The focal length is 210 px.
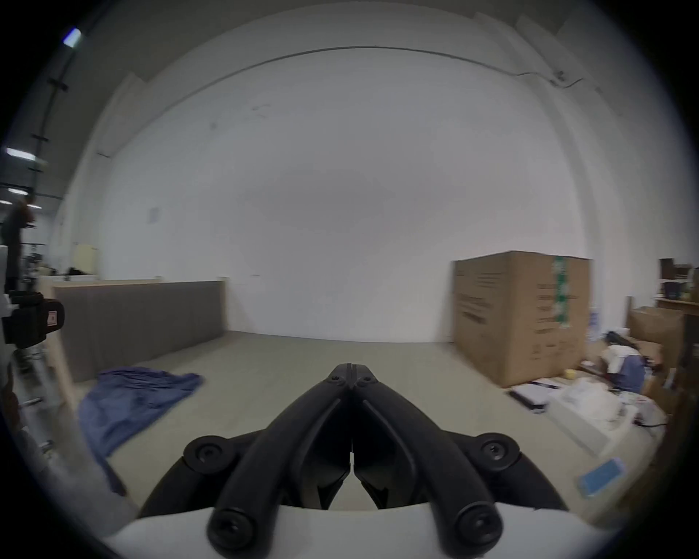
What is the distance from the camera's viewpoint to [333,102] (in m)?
1.217

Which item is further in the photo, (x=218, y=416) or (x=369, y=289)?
(x=369, y=289)

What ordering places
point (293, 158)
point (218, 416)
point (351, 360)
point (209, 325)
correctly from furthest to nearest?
1. point (293, 158)
2. point (209, 325)
3. point (351, 360)
4. point (218, 416)

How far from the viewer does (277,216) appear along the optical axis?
1.274 metres

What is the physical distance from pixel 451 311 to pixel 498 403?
74.9cm

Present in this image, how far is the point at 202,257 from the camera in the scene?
134.9 cm

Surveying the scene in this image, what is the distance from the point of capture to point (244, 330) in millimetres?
1319

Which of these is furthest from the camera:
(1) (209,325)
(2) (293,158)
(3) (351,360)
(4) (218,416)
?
(2) (293,158)

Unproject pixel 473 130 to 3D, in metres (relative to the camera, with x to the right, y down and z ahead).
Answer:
(0.943, -1.132, 1.115)

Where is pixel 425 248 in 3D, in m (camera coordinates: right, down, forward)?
(0.457, -0.192, 1.184)

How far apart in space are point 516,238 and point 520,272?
2.767ft

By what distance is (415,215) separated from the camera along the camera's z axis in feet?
3.890

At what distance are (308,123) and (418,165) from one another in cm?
86.6

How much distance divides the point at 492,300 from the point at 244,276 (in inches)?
56.48

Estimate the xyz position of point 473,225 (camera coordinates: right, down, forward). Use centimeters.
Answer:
(79.8, -34.6, 114.4)

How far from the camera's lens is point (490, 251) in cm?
113.3

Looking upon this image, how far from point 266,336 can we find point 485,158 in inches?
77.48

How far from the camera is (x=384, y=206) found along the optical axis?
47.40 inches

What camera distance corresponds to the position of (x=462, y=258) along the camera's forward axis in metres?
1.157

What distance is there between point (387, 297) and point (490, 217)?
0.880m

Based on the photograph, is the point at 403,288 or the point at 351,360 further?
the point at 403,288

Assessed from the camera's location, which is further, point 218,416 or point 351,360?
point 351,360

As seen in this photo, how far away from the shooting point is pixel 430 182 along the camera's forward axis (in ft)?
3.834
